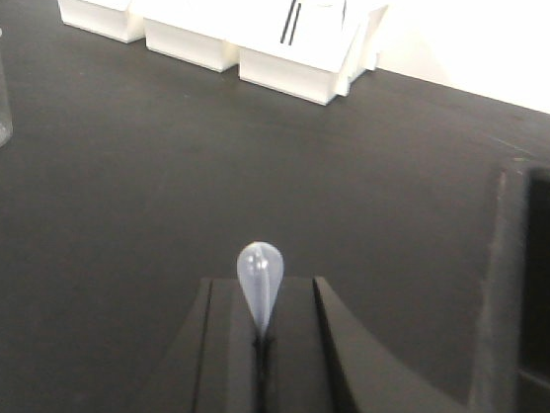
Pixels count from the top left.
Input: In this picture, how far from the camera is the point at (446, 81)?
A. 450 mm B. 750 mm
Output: B.
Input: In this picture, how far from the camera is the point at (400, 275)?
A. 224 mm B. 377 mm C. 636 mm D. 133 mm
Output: B.
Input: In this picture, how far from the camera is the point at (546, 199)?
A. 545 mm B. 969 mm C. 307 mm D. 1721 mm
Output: A.
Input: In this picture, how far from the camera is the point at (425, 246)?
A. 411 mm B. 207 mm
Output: A.
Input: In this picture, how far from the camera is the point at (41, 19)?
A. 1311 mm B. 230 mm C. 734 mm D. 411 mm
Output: C.
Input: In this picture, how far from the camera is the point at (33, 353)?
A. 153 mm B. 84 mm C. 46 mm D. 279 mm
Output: D.
